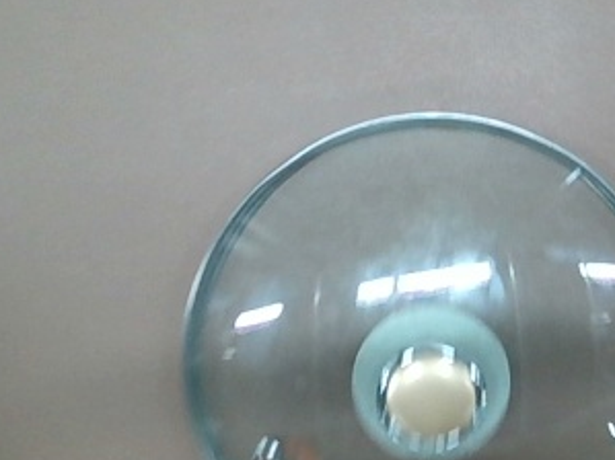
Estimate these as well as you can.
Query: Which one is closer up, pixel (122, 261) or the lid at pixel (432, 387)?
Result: Between pixel (122, 261) and the lid at pixel (432, 387), the lens is nearest to the lid at pixel (432, 387).
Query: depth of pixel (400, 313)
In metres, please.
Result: From the lens, pixel (400, 313) is about 0.361 metres away.
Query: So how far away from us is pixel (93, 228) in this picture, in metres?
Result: The z-distance from the camera to pixel (93, 228) is 0.394 metres.
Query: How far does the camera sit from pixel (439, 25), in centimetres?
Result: From the viewpoint of this photo, pixel (439, 25) is 36.9 centimetres away.
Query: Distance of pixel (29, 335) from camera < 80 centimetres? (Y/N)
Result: Y
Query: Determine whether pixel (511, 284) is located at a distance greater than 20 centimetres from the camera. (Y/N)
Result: Y
